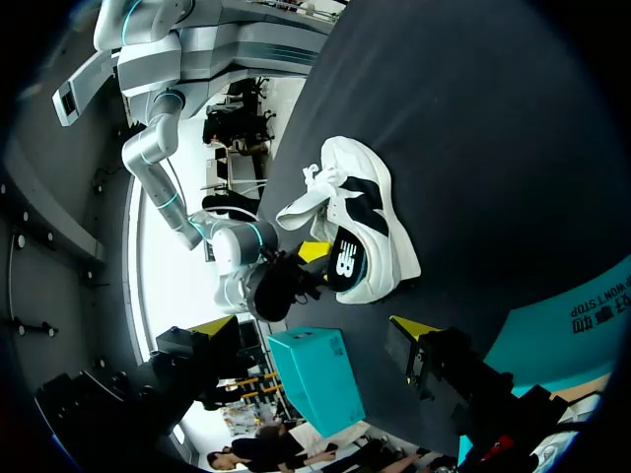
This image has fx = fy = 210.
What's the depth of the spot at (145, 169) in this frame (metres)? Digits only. 0.447
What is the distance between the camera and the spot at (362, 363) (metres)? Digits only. 0.430
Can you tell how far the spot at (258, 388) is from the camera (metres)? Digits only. 2.144
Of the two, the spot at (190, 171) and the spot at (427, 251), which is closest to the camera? spot at (427, 251)
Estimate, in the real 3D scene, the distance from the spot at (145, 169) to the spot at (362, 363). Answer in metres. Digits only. 0.805
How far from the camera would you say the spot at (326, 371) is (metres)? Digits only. 0.448
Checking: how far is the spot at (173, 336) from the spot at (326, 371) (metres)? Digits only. 0.488
